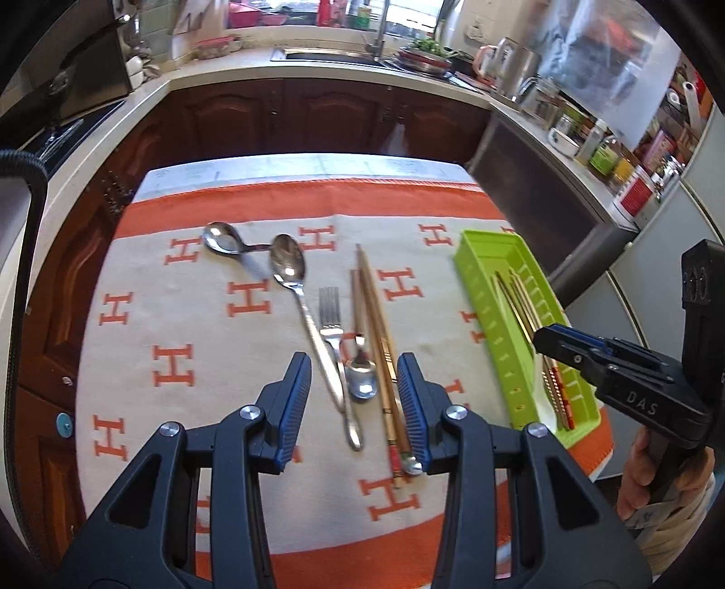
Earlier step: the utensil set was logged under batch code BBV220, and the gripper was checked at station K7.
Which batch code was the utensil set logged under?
BBV220
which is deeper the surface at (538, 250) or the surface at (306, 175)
the surface at (538, 250)
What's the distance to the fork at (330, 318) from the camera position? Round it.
29 cm
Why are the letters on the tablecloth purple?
They're orange, not purple.
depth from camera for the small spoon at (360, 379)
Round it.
24 cm
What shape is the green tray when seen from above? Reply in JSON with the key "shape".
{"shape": "rectangular"}
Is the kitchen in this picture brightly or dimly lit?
Brightly lit
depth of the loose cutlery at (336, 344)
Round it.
27 cm
